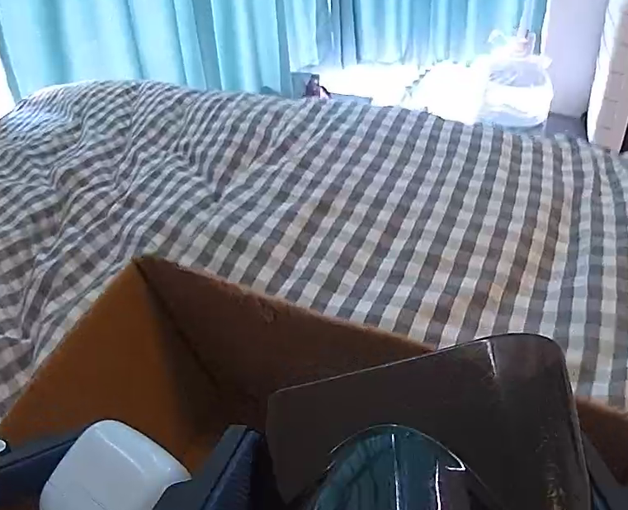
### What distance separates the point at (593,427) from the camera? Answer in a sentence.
In camera coordinates, the point at (593,427) has a depth of 12.7 cm.

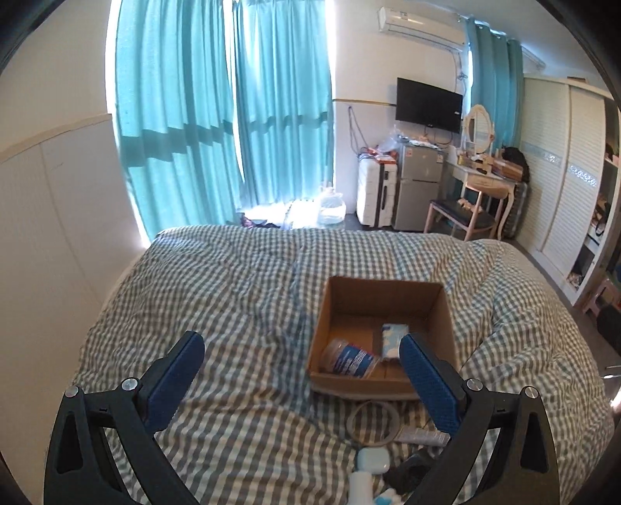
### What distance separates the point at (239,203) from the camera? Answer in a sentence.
In camera coordinates, the point at (239,203) has a depth of 230.6 cm.

